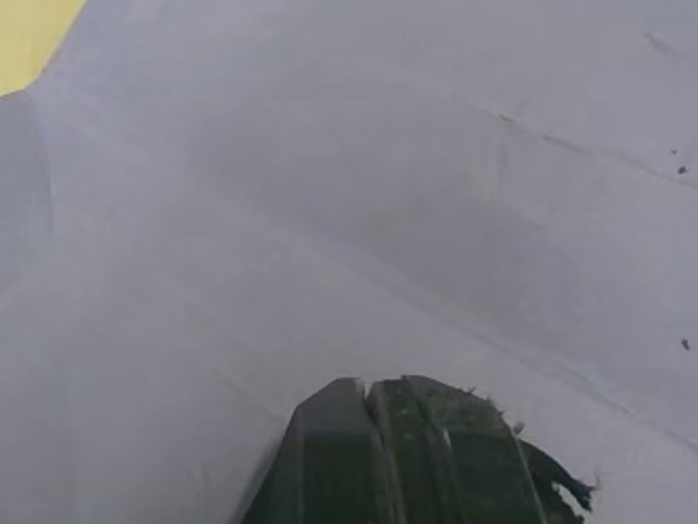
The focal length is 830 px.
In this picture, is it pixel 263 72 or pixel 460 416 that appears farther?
pixel 263 72

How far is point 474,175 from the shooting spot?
11.8 cm

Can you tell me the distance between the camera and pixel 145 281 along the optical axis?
10.8cm

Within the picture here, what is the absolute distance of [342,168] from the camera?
4.67 inches

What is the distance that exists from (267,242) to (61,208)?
2.8 cm

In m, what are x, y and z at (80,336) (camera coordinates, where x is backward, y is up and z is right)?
(-0.102, -0.009, -0.034)

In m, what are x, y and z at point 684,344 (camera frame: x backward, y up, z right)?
(-0.104, -0.010, 0.042)

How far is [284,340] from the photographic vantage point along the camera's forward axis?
10.5 centimetres

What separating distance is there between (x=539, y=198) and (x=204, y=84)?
2.02 inches

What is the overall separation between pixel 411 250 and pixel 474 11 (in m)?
0.04

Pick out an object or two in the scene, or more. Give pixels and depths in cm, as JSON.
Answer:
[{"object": "paper", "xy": [531, 147], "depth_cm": 12.0}]

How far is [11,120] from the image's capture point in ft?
0.38

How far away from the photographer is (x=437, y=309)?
0.362ft

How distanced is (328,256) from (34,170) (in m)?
0.04

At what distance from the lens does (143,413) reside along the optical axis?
0.10 m

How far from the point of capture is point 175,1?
126 mm

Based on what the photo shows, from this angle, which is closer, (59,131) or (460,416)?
(460,416)
